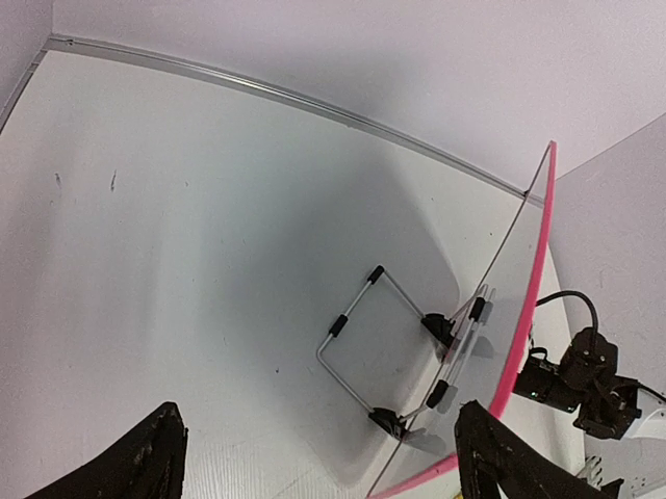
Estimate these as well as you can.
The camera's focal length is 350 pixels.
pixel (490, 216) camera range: 68.7 cm
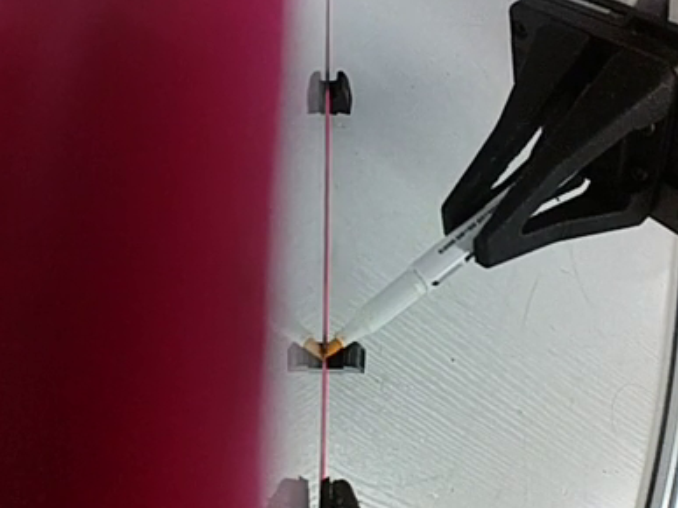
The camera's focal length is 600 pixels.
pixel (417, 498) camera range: 30.7 cm
